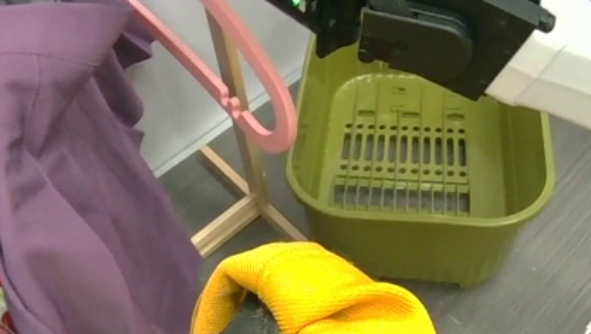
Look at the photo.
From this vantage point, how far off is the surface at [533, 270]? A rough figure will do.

about 74 centimeters

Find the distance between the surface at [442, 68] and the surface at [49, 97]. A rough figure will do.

about 22 centimeters

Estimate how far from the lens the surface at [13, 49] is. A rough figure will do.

about 36 centimeters

